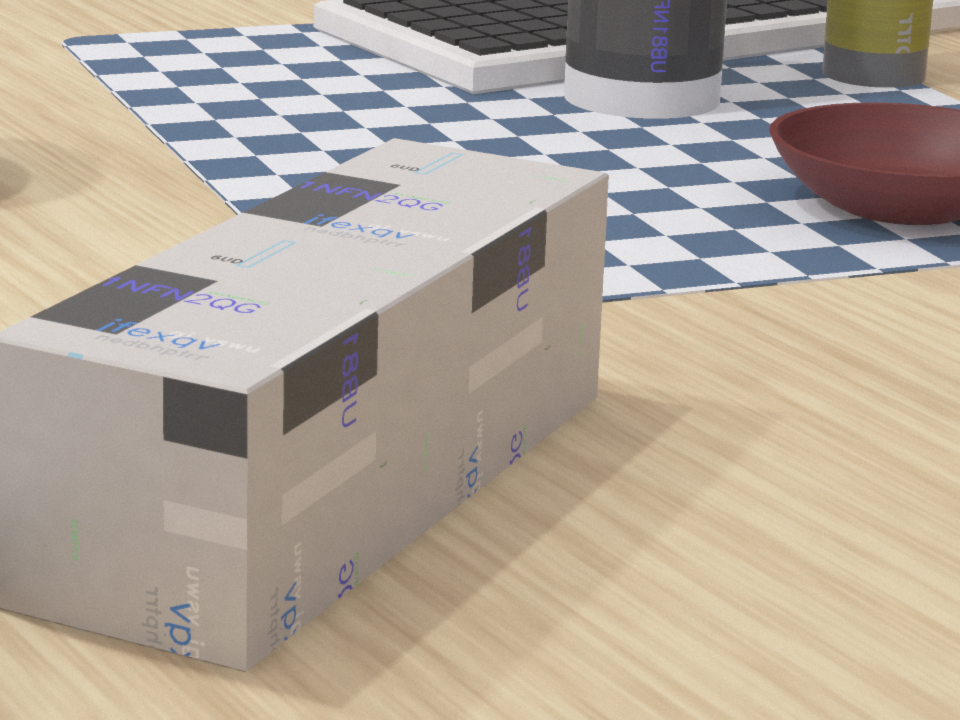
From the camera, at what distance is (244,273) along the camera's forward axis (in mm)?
665

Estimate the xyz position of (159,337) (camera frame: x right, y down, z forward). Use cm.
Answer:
(-7.4, -0.5, 61.9)

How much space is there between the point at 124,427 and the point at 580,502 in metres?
0.154

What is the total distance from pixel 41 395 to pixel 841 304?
34.3 cm

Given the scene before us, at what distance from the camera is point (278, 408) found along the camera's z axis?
603mm

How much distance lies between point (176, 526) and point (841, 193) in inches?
15.90

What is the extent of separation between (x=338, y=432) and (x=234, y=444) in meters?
0.044

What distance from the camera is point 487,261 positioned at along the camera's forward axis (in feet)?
2.280

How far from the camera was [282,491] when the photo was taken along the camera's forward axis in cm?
61.2

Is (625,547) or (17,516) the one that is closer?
(17,516)

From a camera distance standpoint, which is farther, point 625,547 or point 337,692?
point 625,547

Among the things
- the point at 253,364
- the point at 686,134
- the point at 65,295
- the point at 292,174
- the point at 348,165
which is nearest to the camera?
the point at 253,364

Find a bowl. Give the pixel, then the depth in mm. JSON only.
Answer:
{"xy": [877, 148], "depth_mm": 1013}

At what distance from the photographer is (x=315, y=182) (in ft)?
2.436

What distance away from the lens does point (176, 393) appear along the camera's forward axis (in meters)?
0.597

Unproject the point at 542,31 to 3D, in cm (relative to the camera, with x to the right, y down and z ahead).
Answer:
(2.7, -14.2, 115.4)

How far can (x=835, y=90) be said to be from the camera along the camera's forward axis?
1.143 m

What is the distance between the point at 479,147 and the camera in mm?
1038
